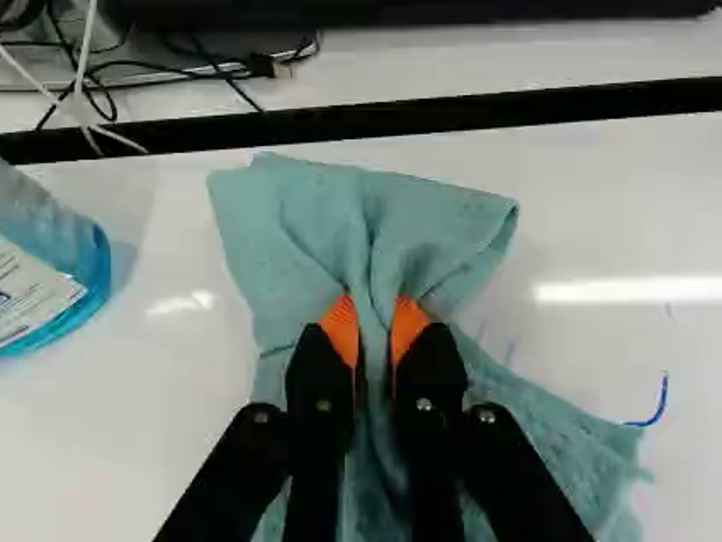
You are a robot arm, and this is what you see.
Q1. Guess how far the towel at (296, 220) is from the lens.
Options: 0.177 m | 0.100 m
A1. 0.177 m

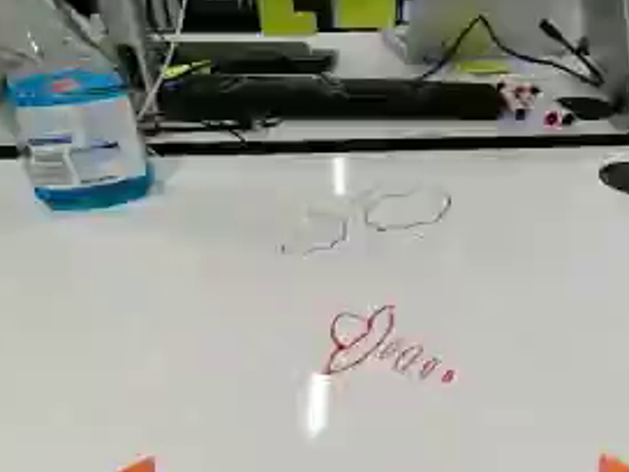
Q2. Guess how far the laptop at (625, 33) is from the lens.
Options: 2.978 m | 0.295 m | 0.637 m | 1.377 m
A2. 0.637 m

